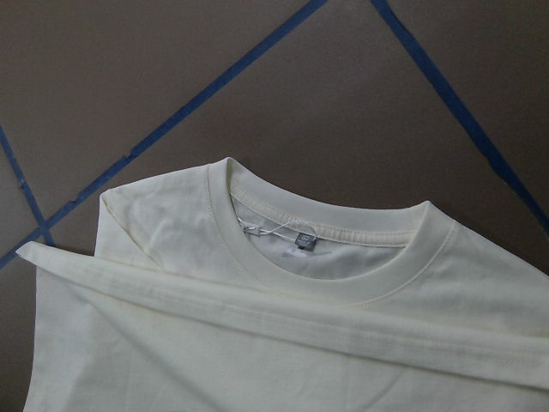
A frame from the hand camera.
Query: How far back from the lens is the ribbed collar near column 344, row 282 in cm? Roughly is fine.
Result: About 30 cm.
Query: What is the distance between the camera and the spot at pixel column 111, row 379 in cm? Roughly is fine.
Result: About 38 cm.
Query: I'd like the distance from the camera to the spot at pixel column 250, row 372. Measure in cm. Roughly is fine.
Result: About 33 cm.
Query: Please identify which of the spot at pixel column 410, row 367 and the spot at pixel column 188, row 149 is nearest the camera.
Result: The spot at pixel column 410, row 367.
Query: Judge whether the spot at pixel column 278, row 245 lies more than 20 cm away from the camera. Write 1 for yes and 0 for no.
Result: 1
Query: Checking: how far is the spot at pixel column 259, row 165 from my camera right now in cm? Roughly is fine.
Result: About 34 cm.
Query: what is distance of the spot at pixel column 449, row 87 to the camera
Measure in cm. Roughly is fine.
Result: About 29 cm.
